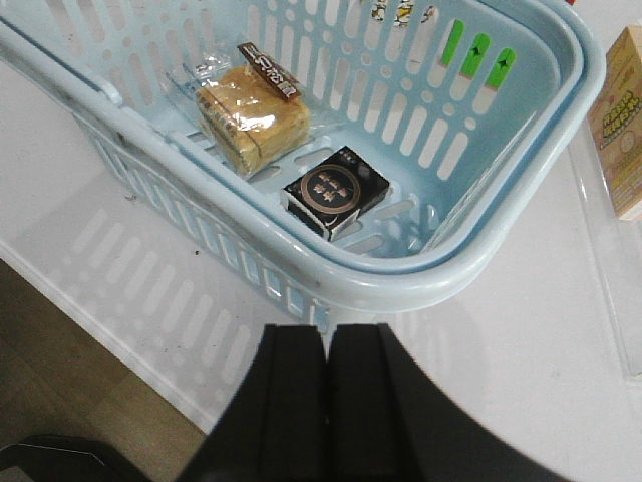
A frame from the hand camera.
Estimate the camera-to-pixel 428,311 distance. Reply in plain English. 15.3 inches.
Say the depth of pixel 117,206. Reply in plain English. It's roughly 16.1 inches from the lens.
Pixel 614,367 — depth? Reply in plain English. Estimated at 14.9 inches.
